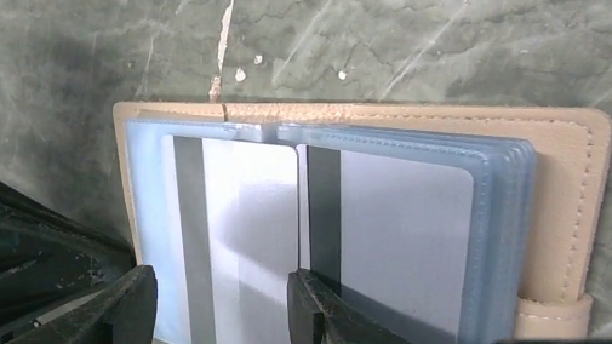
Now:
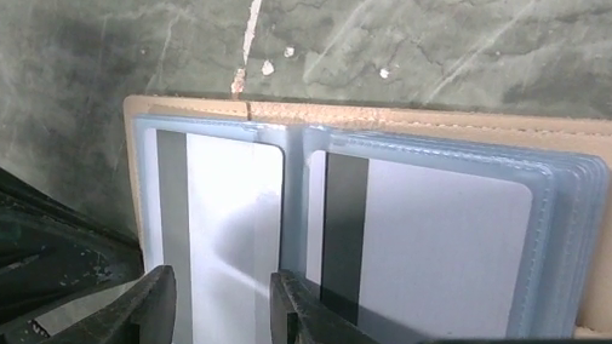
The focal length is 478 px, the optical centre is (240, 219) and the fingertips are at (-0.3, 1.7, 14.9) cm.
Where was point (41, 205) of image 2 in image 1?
[37, 213]
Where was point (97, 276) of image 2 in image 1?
[91, 279]
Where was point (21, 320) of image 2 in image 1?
[22, 320]
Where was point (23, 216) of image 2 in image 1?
[20, 224]
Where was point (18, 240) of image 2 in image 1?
[17, 247]
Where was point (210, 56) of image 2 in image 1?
[189, 66]
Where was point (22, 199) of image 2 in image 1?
[19, 208]
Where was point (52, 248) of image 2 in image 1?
[48, 254]
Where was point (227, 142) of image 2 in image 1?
[212, 141]
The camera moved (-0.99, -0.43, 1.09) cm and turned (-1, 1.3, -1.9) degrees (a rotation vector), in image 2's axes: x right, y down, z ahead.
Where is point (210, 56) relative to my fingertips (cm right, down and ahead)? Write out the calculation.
In image 1: (189, 66)
Lens distortion: small
Corrected for the turn = (189, 66) rotated by (1, -1.3, 1.9) degrees = (183, 55)
Disparity in x = 183 − 210 = -27 px
Pixels from centre = 183 − 240 = -57 px
Depth = (focal length × move right − pixels from centre × move ahead) ÷ disparity = (478 × (-0.99) − (-57) × 1.09) ÷ (-27) = (-473.22 − (-62.13)) ÷ (-27) = -411.09 ÷ (-27) = 15.2 cm
Right of the camera = (x − centre x) × depth ÷ focal length = (210 − 240) × 15.2 ÷ 478 = -1.0 cm
Down from the camera = (y − centre y) × depth ÷ focal length = (56 − 219) × 15.2 ÷ 478 = -5.2 cm
From the fingertips = (right, down, depth) − fingertips = (-1.0, -5.2, 15.2) − (-0.3, 1.7, 14.9) = (-0.7, -6.9, 0.3) cm
Between the fingers? no
